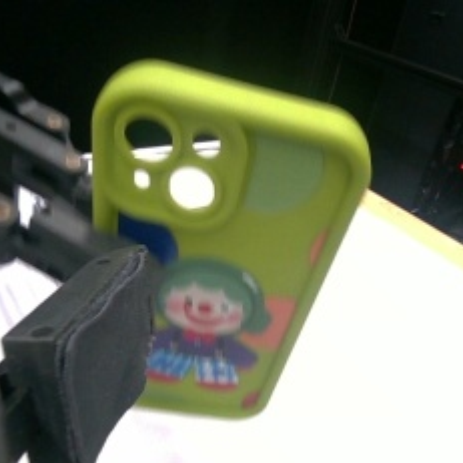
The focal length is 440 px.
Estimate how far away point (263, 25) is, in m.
1.18
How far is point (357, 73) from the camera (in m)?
1.48
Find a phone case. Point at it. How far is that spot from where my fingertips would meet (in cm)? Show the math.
Where the fingertips would meet: at (320, 265), depth ≈ 11.2 cm
Phone case: at (235, 199), depth ≈ 12.9 cm
Ahead = object depth − fingertip depth = 12.9 − 11.2 = 1.7 cm
Right of the fingertips ≈ -2.4 cm
Down from the fingertips ≈ -1.9 cm
Total distance = √(ahead² + right² + down²) = √(1.7² + (-2.4)² + (-1.9)²) = 3.5 cm
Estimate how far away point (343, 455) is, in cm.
24.9
